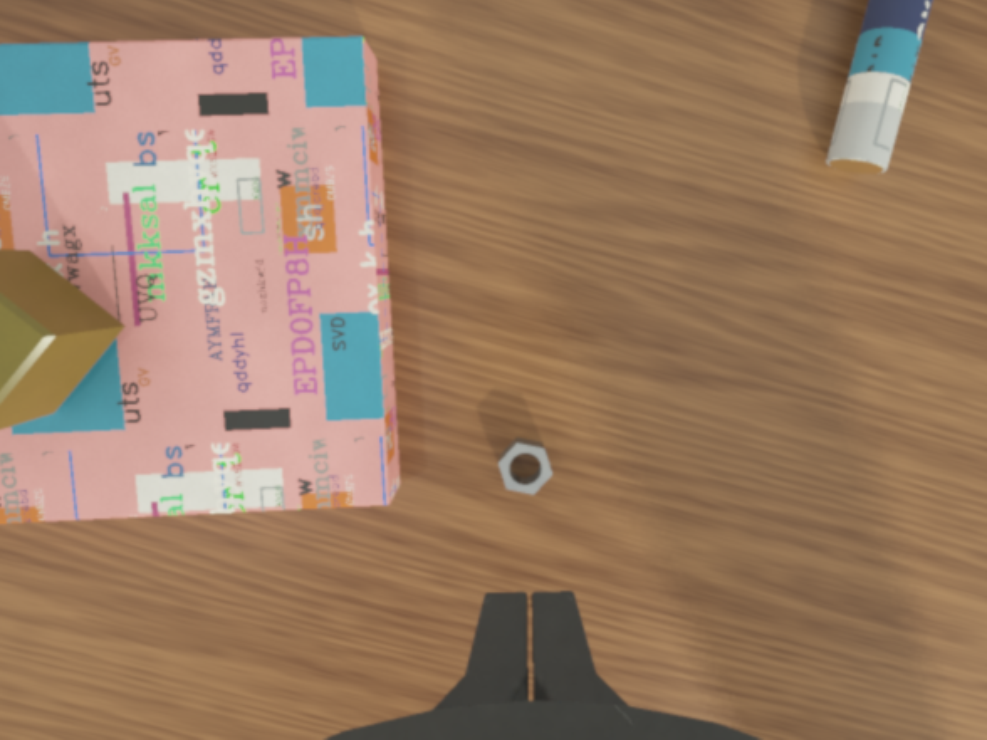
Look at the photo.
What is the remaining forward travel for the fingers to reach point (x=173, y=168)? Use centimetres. 10.8 centimetres.
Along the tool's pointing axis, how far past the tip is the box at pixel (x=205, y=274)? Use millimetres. 102 millimetres.
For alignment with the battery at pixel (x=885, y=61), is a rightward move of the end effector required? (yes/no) Yes.
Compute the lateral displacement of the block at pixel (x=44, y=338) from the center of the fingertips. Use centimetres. Left by 11.9 centimetres.
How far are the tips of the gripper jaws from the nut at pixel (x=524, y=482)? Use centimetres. 11.2 centimetres.
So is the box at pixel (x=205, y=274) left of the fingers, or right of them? Left.
